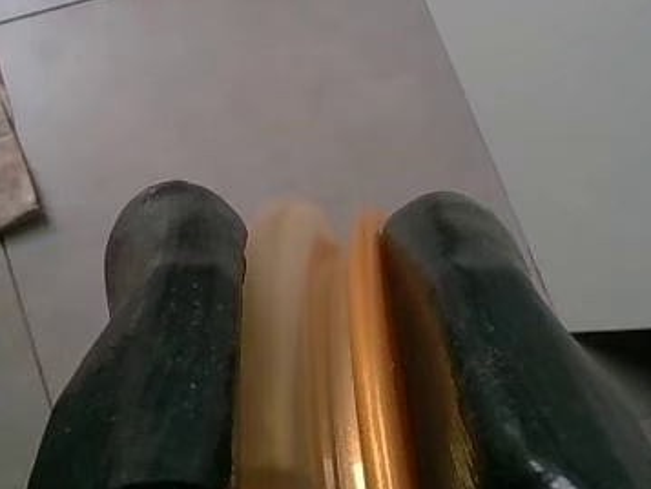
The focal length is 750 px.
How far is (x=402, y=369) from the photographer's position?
8.3 cm

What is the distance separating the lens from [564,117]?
64.2 cm

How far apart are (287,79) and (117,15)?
193mm

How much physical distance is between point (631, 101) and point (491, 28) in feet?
0.663

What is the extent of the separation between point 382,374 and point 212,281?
21 mm

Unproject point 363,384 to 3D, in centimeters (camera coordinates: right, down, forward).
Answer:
(0.4, 1.5, 8.0)

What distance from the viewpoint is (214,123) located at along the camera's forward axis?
758mm

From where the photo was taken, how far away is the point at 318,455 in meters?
0.077

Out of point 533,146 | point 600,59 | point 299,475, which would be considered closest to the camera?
point 299,475

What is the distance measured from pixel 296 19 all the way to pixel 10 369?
0.466 m

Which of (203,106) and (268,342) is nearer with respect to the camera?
(268,342)

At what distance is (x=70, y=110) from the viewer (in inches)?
28.63

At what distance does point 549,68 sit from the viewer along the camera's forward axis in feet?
2.081

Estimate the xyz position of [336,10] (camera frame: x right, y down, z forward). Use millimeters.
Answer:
(11, -259, 807)

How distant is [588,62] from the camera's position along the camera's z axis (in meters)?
0.578

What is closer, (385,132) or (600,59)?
(600,59)

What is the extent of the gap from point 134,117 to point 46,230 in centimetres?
14.5

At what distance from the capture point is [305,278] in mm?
96

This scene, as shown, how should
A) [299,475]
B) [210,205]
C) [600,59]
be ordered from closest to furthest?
[299,475]
[210,205]
[600,59]

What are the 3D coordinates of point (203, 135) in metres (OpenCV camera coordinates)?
(-0.128, -0.112, 0.753)

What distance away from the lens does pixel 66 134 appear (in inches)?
28.46

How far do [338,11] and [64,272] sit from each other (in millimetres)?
405

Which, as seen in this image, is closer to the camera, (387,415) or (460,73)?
(387,415)
